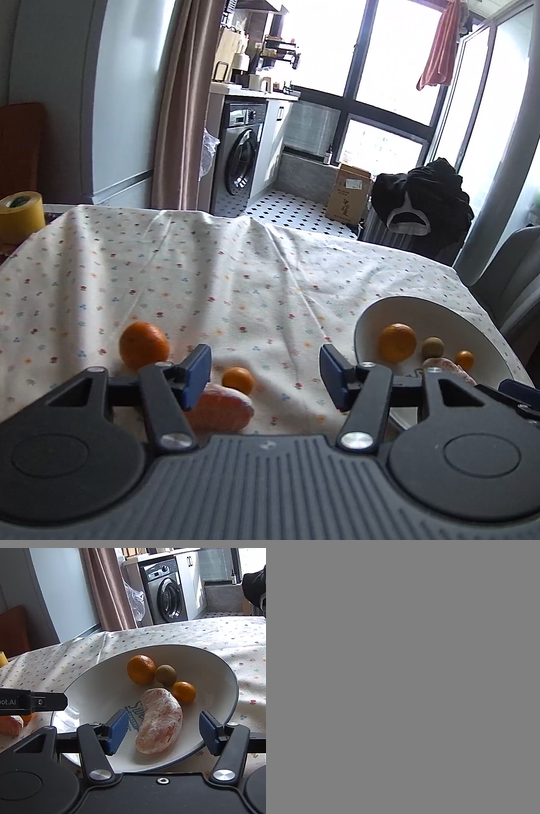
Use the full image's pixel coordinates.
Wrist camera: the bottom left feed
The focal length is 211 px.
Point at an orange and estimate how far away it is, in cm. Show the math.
Pixel: (142, 669)
Edge pixels: (137, 684), (144, 655)
Span in the image = √((144 - 137)² + (684 - 655)²) = 30 px
Actual span ≈ 3.8 cm
Depth = focal length × actual span / span in the image = 211 × 3.8 / 30 = 26.7 cm
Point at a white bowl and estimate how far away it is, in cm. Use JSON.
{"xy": [225, 675], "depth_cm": 21.8}
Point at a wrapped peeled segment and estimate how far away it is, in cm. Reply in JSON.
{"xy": [161, 722], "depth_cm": 19.1}
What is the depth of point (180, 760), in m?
0.136
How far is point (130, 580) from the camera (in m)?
1.567
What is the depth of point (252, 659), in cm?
28.8
